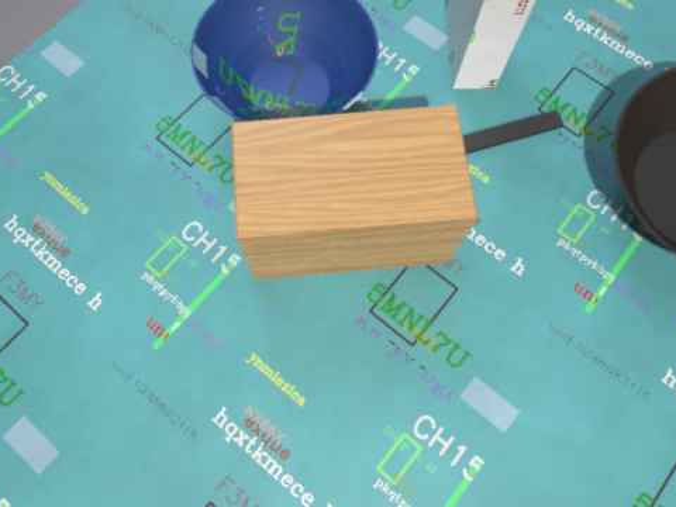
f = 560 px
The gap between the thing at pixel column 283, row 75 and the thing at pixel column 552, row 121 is 3 inches.
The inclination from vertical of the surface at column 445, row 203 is 90 degrees.
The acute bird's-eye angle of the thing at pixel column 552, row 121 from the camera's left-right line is 17 degrees.
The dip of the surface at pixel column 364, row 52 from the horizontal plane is 58 degrees.
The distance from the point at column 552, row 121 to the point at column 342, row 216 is 7 inches.
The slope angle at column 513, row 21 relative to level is 90 degrees.
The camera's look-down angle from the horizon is 71 degrees.
